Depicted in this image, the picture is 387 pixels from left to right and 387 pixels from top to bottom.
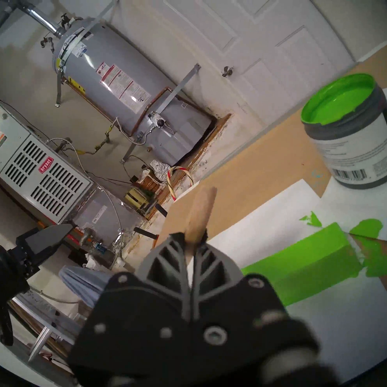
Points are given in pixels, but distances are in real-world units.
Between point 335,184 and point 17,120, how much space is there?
5.256 ft

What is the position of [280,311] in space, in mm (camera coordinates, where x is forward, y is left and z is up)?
(60, -30, -40)

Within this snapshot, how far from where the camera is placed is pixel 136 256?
1320mm

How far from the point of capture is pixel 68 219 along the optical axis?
126.3cm

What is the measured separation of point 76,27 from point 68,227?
1.836 meters

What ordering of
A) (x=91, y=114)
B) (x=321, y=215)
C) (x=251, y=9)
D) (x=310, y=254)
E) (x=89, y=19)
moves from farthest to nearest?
(x=91, y=114), (x=89, y=19), (x=251, y=9), (x=321, y=215), (x=310, y=254)

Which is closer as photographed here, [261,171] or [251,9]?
[261,171]

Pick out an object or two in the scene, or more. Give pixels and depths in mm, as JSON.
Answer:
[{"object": "handle", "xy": [201, 211], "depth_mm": 115}]

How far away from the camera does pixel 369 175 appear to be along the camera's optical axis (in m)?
0.135

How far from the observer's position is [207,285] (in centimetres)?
8.3

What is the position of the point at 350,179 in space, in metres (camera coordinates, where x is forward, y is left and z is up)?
(0.150, -0.136, 0.011)

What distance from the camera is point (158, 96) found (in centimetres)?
143.4

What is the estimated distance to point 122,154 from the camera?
6.497ft

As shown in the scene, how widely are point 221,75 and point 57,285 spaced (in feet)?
6.289

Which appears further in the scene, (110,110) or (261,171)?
(110,110)

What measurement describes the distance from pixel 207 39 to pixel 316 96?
4.574ft

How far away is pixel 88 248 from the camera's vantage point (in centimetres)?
132.4

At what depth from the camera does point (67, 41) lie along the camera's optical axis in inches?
47.04
